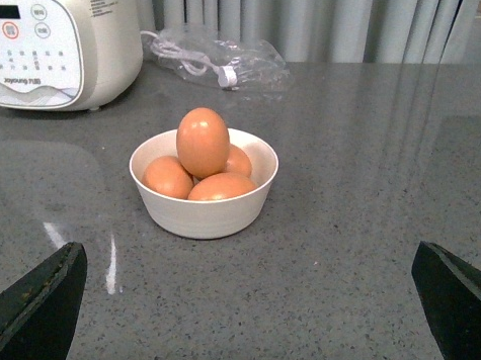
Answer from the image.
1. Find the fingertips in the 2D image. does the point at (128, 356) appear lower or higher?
lower
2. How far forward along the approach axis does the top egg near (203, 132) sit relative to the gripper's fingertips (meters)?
0.197 m
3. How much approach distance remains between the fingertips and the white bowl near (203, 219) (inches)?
6.1 in
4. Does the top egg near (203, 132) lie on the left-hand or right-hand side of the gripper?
left
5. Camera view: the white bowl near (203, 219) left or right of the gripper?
left
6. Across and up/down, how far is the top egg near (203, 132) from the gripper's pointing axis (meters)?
left by 0.014 m / down by 0.061 m
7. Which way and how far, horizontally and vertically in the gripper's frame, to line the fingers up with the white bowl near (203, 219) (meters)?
left by 0.014 m / down by 0.110 m
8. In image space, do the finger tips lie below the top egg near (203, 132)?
yes
